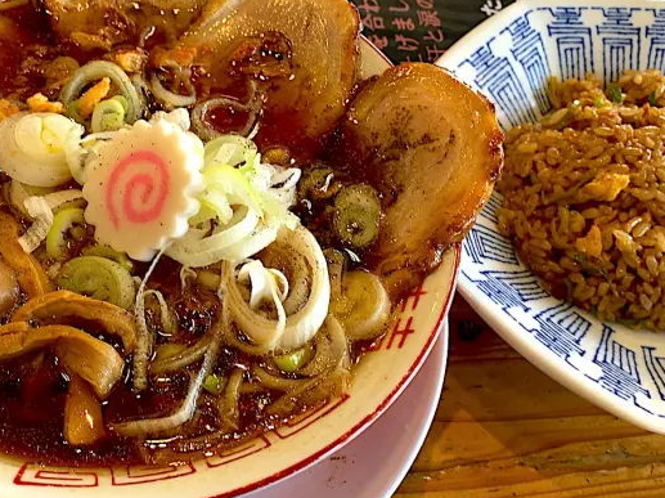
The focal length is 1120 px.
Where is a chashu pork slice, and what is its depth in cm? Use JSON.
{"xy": [422, 166], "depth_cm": 33.1}
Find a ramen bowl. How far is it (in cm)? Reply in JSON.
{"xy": [34, 475], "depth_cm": 27.9}
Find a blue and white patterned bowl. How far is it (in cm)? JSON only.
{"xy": [629, 358], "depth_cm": 36.5}
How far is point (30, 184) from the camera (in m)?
0.320
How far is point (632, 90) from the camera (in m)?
0.423
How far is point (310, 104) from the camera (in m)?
0.352
